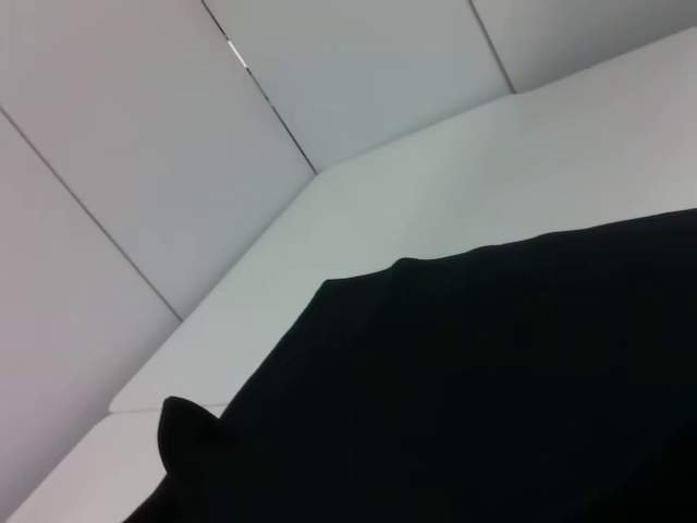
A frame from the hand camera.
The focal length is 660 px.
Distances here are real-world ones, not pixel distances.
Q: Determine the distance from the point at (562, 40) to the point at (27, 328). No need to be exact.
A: 30 in
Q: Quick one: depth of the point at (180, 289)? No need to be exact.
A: 38 in
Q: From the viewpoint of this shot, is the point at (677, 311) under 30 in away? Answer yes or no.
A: yes
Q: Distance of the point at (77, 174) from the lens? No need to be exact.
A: 35 in
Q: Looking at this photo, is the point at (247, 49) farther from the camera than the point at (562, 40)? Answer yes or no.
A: yes
